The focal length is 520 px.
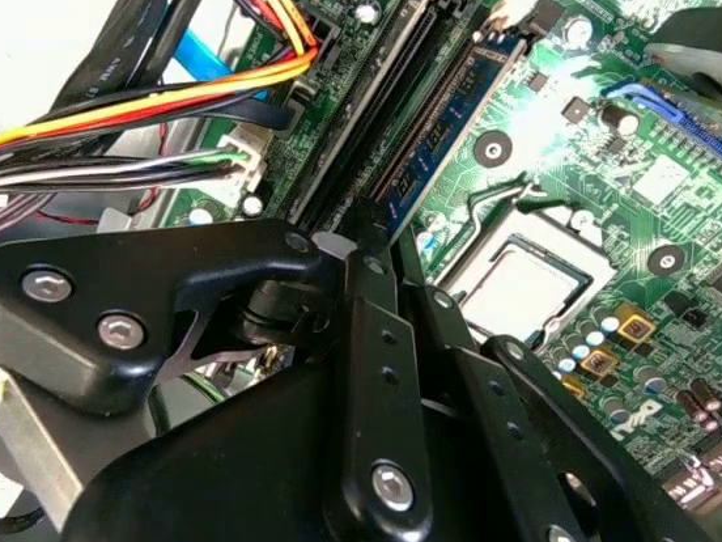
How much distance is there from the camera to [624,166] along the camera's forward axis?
16.5 cm

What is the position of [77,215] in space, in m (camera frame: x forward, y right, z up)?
(0.189, -0.106, 0.021)

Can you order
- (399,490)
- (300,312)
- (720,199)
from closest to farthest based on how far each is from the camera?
(399,490) → (300,312) → (720,199)

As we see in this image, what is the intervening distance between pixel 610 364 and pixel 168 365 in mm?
165

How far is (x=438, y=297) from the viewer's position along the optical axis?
0.13 metres

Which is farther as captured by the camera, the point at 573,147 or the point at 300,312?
the point at 573,147

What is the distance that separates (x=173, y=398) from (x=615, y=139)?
201mm

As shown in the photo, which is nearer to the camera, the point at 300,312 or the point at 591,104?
the point at 300,312

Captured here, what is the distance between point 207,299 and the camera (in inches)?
3.75

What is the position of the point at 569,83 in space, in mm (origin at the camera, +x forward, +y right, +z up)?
(153, 61, 55)

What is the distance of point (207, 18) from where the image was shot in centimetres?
15.3

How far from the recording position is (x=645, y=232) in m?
0.18

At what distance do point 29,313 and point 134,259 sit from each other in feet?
0.07

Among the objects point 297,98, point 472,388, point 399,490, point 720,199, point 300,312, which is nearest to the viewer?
point 399,490

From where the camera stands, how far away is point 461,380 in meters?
0.10

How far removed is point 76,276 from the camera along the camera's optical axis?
2.97 inches

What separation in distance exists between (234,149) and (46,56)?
0.08 m

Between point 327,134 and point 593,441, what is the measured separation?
0.344 feet

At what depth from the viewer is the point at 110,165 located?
0.12 metres

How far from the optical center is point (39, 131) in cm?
10.8

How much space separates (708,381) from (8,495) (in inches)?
9.57

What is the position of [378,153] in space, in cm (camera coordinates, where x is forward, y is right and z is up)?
(15.8, 0.5, 3.6)

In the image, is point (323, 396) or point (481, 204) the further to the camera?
point (481, 204)
